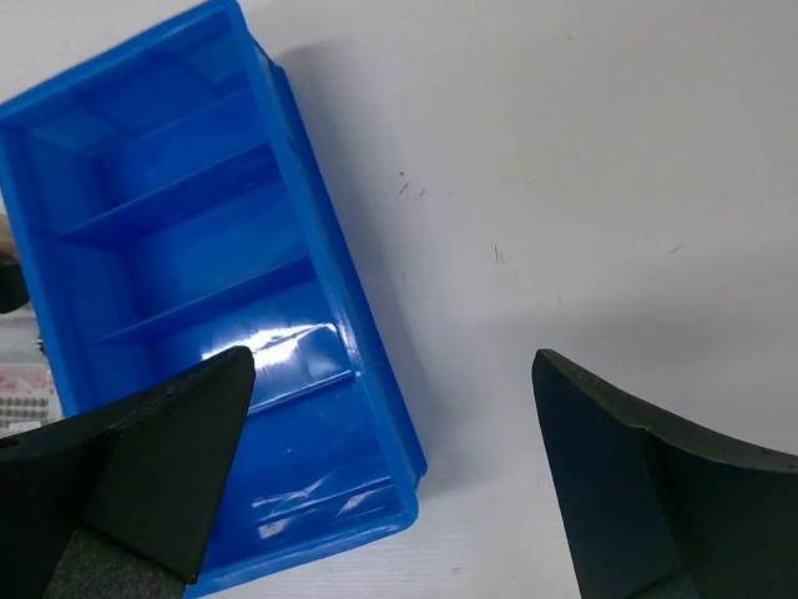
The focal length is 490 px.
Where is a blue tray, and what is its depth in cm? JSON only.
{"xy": [176, 225], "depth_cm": 38.9}
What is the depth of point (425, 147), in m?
0.367
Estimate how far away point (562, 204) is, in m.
0.350
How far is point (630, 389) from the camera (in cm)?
33.5
